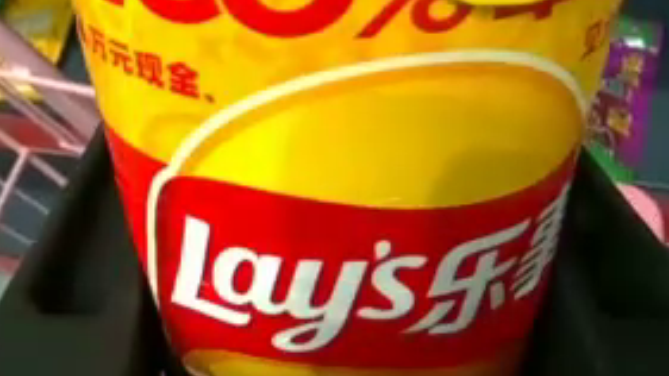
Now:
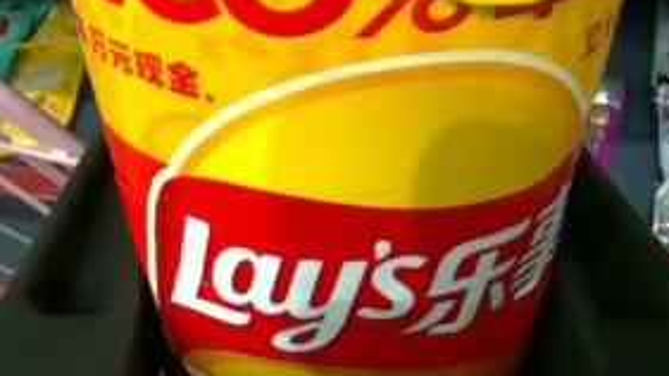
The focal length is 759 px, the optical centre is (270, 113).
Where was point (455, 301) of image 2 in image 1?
on the gripper
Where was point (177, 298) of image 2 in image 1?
on the gripper
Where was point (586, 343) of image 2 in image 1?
on the gripper
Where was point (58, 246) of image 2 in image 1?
on the gripper
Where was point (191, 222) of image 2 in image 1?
on the gripper
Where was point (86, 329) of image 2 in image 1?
on the gripper
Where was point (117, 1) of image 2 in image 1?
on the gripper
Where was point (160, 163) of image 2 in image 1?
on the gripper
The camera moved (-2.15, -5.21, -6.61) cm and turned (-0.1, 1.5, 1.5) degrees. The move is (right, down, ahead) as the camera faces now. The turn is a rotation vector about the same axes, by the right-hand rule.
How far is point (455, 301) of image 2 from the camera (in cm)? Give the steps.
In image 1: it moves with the camera, so can't triangulate
Estimated depth ≈ 7.0 cm
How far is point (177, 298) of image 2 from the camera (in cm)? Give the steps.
In image 1: it moves with the camera, so can't triangulate
Estimated depth ≈ 7.5 cm
